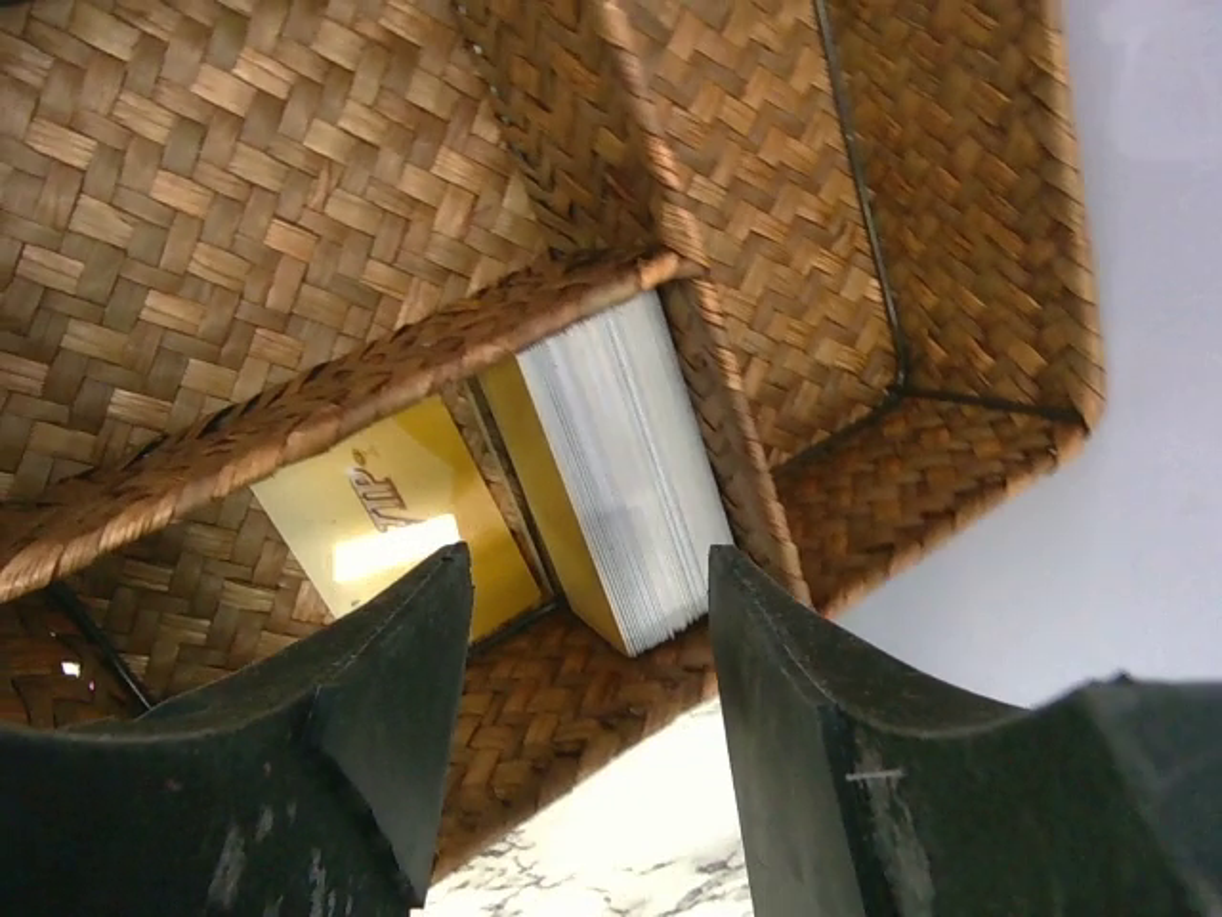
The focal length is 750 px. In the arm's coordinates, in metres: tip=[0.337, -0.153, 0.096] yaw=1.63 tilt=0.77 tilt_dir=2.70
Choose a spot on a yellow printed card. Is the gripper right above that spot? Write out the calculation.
Yellow printed card: at (367, 507)
Going straight down, the gripper lands at: (488, 482)
Error right in the picture ≈ -0.034 m
Error up in the picture ≈ -0.003 m
Picture right, in the arm's axes = (cos(yaw), sin(yaw)) = (cos(1.63), sin(1.63)) = (-0.059, 0.998)
Picture up, in the arm's axes = (-sin(yaw), cos(yaw)) = (-0.998, -0.059)
Move = error right × picture right + error up × picture up = -0.034 × (-0.059, 0.998) + (-0.003) × (-0.998, -0.059) = (0.005, -0.034) m
New position = tip + move = (0.337, -0.153) + (0.005, -0.034) = (0.342, -0.187) m
Length of the move = √(0.005² + (-0.034)²) = 0.034 m
Lined up (within 0.02 m)? 0.034 ≥ 0.02, so no
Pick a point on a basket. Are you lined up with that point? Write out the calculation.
Basket: at (291, 214)
Going straight down, the gripper lands at: (488, 482)
Error right in the picture ≈ -0.046 m
Error up in the picture ≈ 0.074 m
Picture right, in the arm's axes = (cos(yaw), sin(yaw)) = (cos(1.63), sin(1.63)) = (-0.059, 0.998)
Picture up, in the arm's axes = (-sin(yaw), cos(yaw)) = (-0.998, -0.059)
Move = error right × picture right + error up × picture up = -0.046 × (-0.059, 0.998) + 0.074 × (-0.998, -0.059) = (-0.071, -0.050) m
New position = tip + move = (0.337, -0.153) + (-0.071, -0.050) = (0.266, -0.203) m
Length of the move = √((-0.071)² + (-0.050)²) = 0.087 m
Lined up (within 0.02 m)? 0.087 ≥ 0.02, so no
